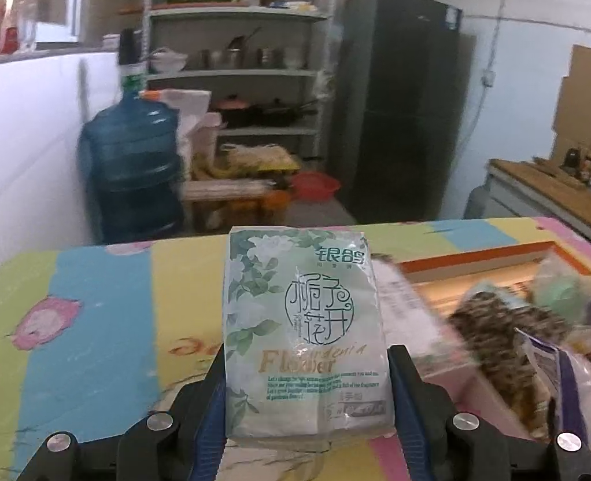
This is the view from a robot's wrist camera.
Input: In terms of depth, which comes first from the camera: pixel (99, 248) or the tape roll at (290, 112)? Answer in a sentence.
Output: I can't tell, because I don't see any tape roll.
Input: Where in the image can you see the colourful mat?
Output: (91, 327)
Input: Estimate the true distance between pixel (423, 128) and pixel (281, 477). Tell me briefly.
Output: Close to 213.2 centimeters.
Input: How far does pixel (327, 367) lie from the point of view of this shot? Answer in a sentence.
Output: It's about 10.1 centimeters away.
